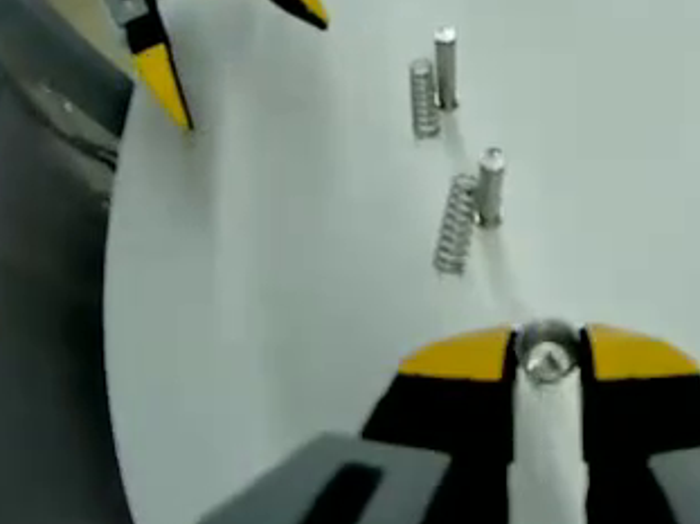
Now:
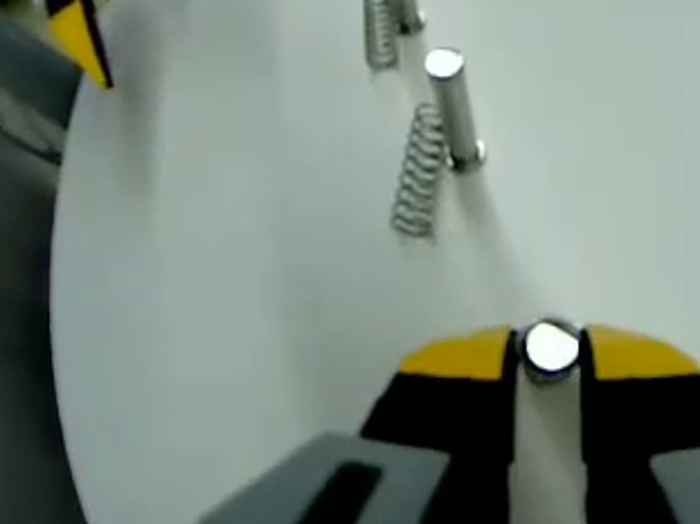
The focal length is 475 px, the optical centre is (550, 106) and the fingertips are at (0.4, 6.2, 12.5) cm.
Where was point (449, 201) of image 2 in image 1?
[476, 250]
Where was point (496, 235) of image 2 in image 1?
[510, 280]
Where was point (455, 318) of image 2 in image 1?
[460, 324]
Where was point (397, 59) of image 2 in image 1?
[438, 130]
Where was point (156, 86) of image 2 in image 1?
[217, 123]
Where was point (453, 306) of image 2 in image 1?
[466, 322]
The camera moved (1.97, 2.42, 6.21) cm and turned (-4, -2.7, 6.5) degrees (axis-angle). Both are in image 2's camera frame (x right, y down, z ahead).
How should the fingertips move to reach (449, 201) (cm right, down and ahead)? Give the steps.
Match in image 1: (476, 250)
Lens distortion: small
With the camera's turn undone = (476, 250) rotated by (4, 2.7, -6.5) degrees = (514, 220)
Parallax in x = 514 - 449 = 65 px
Pixels from centre = 514 - 550 = -36 px
Depth = (focal length * move right - pixels from centre * move ahead) / parallax = (475 * 1.97 - (-36) * 6.21) / 65 = (935.75 - (-223.56)) / 65 = 1159.31 / 65 = 17.8 cm
Right of the camera: about -3.9 cm
Down from the camera: about 3.7 cm
Offset = (right, down, depth) - fingertips = (-3.9, 3.7, 17.8) - (0.4, 6.2, 12.5) = (-4.3, -2.5, 5.3) cm
Would closing now pinch that exact spot? no
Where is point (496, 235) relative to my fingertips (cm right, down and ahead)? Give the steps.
Match in image 1: (510, 280)
Lens distortion: small
With the camera's turn undone = (510, 280) rotated by (4, 2.7, -6.5) degrees = (551, 245)
Parallax in x = 551 - 496 = 55 px
Pixels from centre = 551 - 550 = 1 px
Depth = (focal length * move right - pixels from centre * move ahead) / parallax = (475 * 1.97 - 1 * 6.21) / 55 = (935.75 - 6.21) / 55 = 929.54 / 55 = 16.9 cm
Right of the camera = (x - centre x) * depth / focal length = (496 - 550) * 16.9 / 475 = -1.9 cm
Down from the camera = (y - centre y) * depth / focal length = (235 - 106) * 16.9 / 475 = 4.6 cm
Offset = (right, down, depth) - fingertips = (-1.9, 4.6, 16.9) - (0.4, 6.2, 12.5) = (-2.3, -1.6, 4.4) cm
Would closing now pinch that exact spot? no
